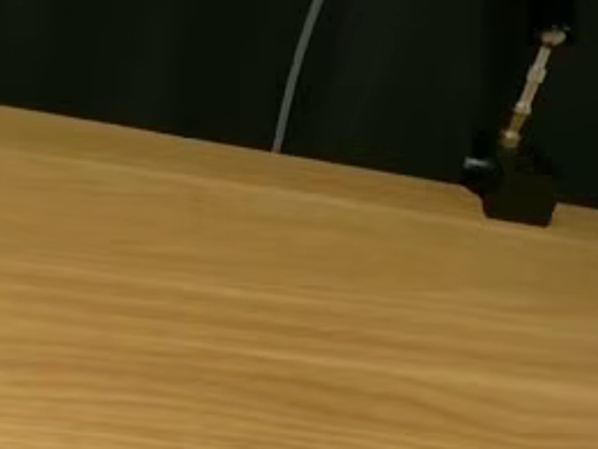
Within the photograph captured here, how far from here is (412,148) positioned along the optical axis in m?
0.711

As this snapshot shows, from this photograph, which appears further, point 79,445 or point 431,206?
point 431,206

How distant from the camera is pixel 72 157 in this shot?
0.544 metres

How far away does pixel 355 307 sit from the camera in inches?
18.37

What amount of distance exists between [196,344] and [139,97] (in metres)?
0.304

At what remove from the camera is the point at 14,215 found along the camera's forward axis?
0.465m

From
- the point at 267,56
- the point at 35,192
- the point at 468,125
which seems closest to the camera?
the point at 35,192

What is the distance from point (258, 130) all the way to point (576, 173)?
0.876 ft

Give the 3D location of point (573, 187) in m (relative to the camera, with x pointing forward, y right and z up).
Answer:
(0.770, 0.221, 0.028)

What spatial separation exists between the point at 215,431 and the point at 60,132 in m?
0.292

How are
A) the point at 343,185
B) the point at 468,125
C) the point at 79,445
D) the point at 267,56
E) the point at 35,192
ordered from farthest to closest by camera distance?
the point at 468,125 > the point at 267,56 > the point at 343,185 > the point at 35,192 > the point at 79,445

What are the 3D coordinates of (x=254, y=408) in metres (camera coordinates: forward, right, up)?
(0.371, -0.019, -0.077)

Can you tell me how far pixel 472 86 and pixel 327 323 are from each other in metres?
0.314

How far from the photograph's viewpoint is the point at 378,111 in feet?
2.279

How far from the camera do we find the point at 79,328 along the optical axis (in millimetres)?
390

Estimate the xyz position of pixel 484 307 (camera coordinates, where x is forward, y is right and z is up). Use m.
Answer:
(0.502, 0.099, -0.046)

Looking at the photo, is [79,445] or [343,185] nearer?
[79,445]

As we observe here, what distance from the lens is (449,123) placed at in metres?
0.708

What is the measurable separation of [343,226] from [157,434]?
0.238 metres

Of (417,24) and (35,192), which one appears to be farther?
(417,24)

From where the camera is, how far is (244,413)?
366 mm

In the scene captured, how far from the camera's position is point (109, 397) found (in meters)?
0.353

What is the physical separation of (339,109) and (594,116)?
208 millimetres
